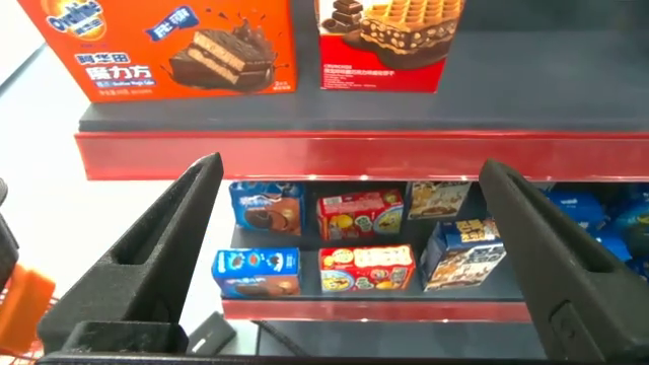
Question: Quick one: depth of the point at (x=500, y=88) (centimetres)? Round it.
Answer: 28 centimetres

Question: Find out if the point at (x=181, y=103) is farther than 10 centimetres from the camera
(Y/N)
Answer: Y

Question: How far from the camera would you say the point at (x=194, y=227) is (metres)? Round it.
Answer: 0.10 metres

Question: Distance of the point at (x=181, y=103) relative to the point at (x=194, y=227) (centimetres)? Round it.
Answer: 19 centimetres

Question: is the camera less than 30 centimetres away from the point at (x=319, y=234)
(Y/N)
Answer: N

